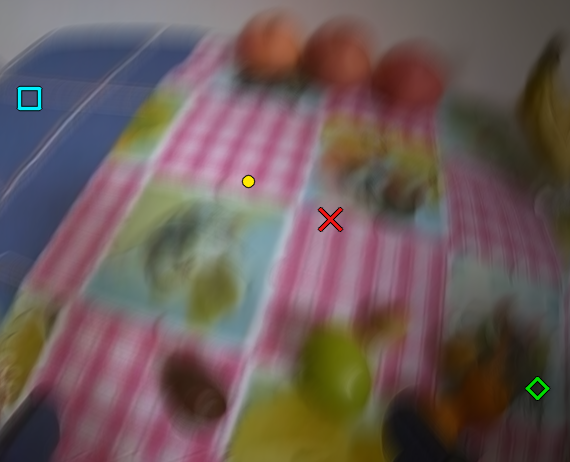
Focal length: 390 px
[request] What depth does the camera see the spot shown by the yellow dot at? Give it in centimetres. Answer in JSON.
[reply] {"answer_cm": 30.4}
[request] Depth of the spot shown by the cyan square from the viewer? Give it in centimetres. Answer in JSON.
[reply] {"answer_cm": 37.9}
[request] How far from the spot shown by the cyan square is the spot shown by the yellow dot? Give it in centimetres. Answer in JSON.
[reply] {"answer_cm": 31.1}
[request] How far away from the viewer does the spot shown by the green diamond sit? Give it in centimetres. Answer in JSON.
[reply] {"answer_cm": 22.5}
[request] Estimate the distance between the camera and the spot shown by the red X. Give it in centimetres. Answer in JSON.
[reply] {"answer_cm": 29.0}
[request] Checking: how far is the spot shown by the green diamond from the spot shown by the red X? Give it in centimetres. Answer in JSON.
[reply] {"answer_cm": 20.4}
